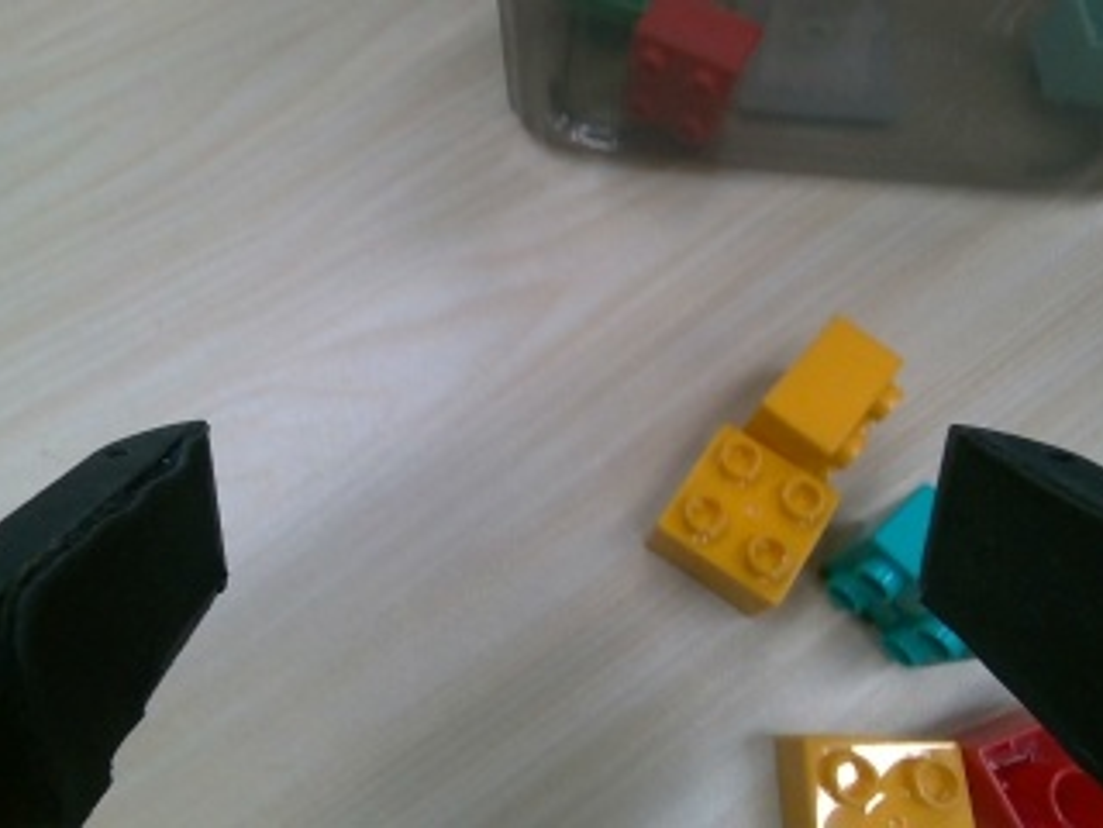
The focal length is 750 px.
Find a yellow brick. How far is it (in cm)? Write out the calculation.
Position in the image: (739, 529)
Opposite edges: (706, 584), (781, 460)
Size in the image = sqrt((781 - 706)**2 + (584 - 460)**2) = 145 px
Actual size ~ 3.4 cm
Depth = focal length * actual size / size in the image = 750 * 3.4 / 145 = 17.6 cm
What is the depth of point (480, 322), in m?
0.215
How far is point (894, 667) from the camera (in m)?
0.176
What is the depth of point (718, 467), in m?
0.175
